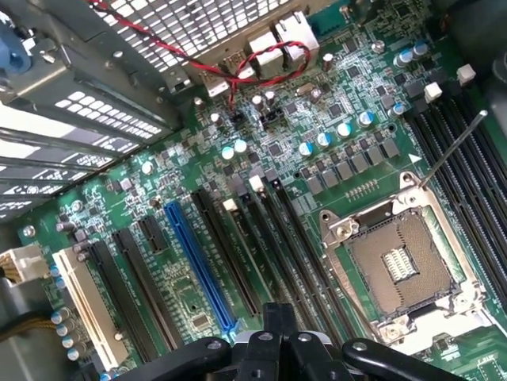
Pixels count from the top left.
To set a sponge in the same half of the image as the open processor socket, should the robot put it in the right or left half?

Right

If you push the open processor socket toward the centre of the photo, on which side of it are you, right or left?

Right

